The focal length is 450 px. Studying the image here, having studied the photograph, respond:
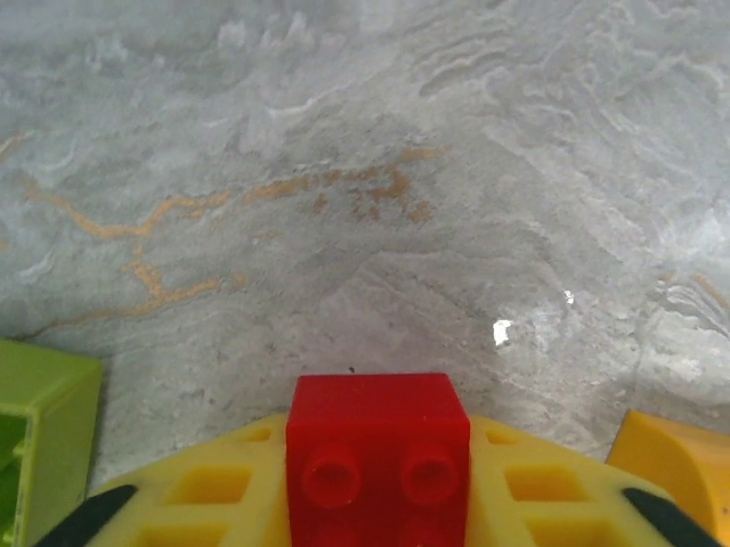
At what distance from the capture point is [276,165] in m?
0.084

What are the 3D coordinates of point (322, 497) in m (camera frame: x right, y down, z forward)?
(-0.007, 0.035, 0.069)

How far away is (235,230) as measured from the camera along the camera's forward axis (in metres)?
0.086

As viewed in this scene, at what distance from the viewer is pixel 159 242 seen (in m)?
0.085

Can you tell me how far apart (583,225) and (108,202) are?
92mm

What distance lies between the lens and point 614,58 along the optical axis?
0.272 ft

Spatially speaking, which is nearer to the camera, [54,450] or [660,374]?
[54,450]

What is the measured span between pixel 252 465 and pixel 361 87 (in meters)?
0.067

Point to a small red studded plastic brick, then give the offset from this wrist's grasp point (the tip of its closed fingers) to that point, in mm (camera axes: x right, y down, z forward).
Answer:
[376, 439], offset (0, -9, -22)

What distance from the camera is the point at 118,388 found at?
9.1 centimetres

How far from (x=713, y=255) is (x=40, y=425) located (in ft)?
0.421

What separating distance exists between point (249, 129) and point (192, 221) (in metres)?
0.021

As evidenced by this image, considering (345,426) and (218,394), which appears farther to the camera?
(218,394)

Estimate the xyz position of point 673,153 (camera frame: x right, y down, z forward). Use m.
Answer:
(0.060, -0.024, 0.087)

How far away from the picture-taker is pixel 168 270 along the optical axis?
0.087 metres

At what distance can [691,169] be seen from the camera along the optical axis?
88 millimetres

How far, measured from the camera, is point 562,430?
9.9 cm
